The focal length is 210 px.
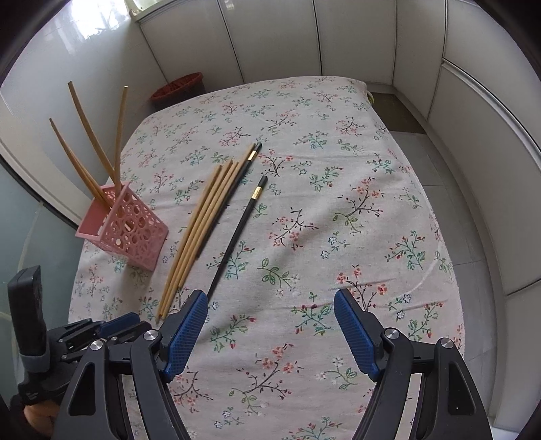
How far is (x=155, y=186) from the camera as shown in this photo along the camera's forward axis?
1.037 ft

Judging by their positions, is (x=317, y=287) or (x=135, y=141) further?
(x=135, y=141)

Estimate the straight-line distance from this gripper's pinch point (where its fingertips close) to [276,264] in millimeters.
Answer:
86

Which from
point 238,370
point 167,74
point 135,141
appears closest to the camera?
point 238,370

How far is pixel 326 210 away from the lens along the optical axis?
0.231 metres

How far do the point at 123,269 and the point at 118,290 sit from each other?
34 mm

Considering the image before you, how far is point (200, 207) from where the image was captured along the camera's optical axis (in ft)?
0.883

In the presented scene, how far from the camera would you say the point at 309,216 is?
0.234 metres

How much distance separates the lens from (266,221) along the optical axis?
0.803 feet

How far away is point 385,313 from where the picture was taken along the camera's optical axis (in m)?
0.171

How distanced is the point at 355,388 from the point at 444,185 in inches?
30.36

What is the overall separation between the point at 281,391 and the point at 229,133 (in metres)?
0.388

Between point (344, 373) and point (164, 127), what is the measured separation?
0.578 m

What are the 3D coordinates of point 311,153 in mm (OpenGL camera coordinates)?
(58, 123, -281)

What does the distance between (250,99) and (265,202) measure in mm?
296

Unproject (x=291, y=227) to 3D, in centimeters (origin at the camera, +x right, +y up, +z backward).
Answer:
(2.3, 1.2, -23.4)

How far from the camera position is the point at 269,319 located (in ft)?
0.635

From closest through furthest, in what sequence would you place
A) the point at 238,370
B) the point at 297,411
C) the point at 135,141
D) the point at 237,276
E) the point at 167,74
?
1. the point at 297,411
2. the point at 238,370
3. the point at 237,276
4. the point at 135,141
5. the point at 167,74

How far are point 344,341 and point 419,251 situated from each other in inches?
5.00

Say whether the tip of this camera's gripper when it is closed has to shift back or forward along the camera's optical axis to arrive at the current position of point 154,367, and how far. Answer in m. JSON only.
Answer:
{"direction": "back", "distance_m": 0.075}

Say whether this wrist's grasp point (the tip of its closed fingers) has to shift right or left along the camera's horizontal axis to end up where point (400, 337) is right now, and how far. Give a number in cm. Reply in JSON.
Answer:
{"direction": "right", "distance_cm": 5.2}

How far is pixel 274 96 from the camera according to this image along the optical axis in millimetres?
372

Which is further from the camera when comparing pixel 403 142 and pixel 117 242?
pixel 403 142

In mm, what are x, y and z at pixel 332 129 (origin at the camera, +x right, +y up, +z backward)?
(100, 177, -298)

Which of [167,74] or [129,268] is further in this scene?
[167,74]

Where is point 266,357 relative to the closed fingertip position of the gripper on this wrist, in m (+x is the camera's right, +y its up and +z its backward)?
(-0.006, -0.077, -0.046)

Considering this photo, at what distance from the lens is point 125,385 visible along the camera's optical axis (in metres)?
0.172
